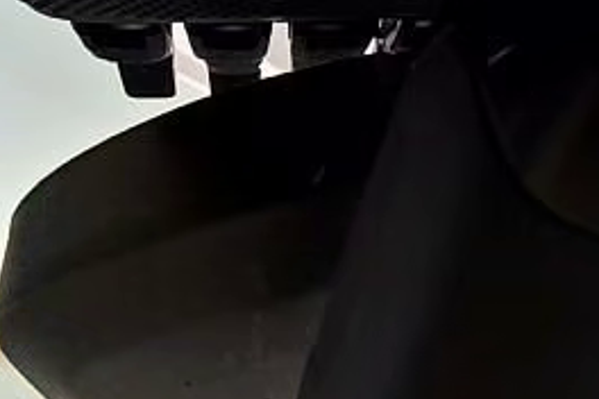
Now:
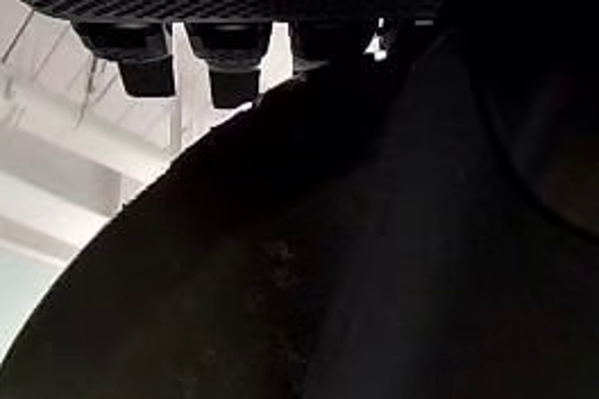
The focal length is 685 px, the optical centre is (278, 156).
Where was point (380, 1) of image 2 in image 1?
on the gripper
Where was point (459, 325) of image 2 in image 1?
on the gripper
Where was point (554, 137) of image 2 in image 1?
on the gripper
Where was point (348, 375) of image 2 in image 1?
on the gripper
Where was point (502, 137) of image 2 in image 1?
on the gripper
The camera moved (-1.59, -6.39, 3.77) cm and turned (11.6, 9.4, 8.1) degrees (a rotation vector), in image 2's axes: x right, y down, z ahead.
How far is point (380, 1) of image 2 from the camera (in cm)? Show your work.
Match in image 1: it moves with the camera, so can't triangulate
Depth by eye ≈ 8.0 cm
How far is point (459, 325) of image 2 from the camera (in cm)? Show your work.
Match in image 1: it moves with the camera, so can't triangulate
Depth by eye ≈ 6.9 cm
